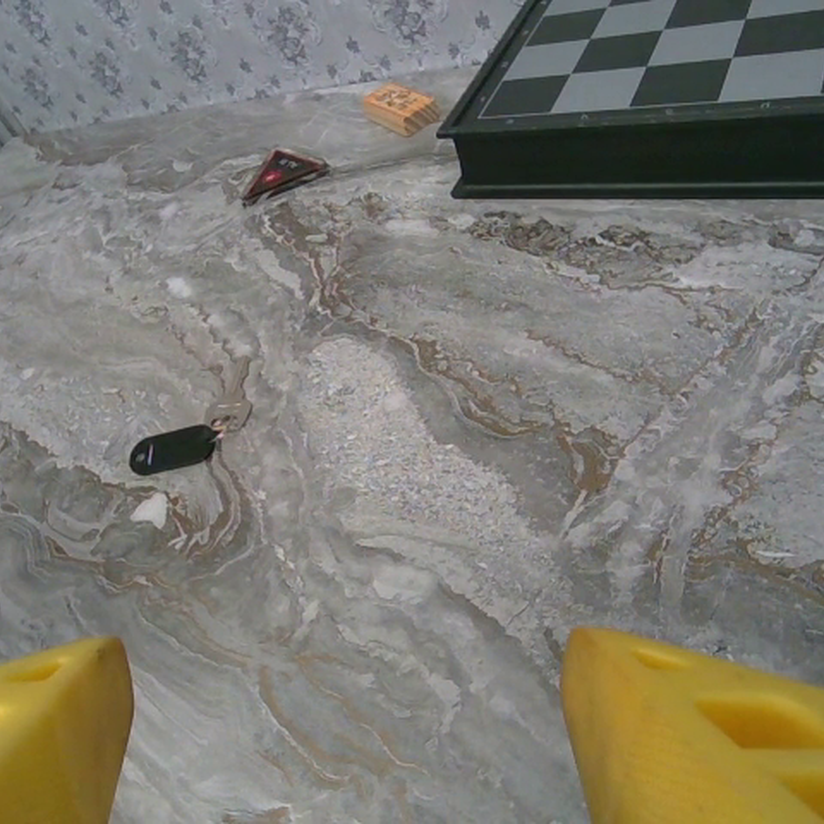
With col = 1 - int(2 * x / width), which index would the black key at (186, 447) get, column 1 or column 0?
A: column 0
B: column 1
B
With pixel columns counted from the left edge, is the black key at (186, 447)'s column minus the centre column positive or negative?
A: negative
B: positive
A
